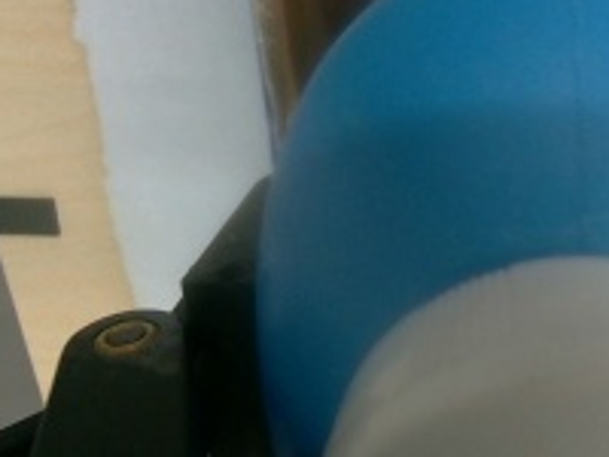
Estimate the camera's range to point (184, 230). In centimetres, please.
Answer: Looks like 35.5 centimetres.
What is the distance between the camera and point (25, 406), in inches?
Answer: Roughly 50.8 inches from the viewpoint.
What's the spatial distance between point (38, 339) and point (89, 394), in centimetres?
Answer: Somewhere around 36.1 centimetres.
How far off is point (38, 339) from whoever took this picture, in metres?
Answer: 0.418 metres.
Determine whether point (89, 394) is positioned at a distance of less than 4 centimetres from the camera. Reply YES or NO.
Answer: NO.
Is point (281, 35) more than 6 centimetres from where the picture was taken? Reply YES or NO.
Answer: YES.
